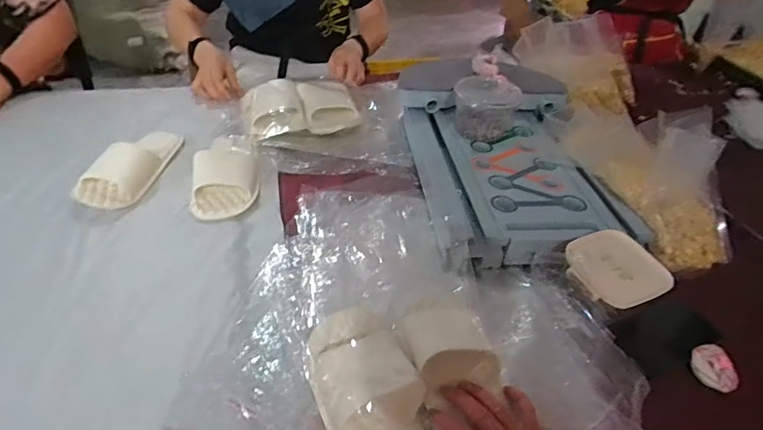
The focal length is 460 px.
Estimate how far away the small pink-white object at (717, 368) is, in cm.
54.4
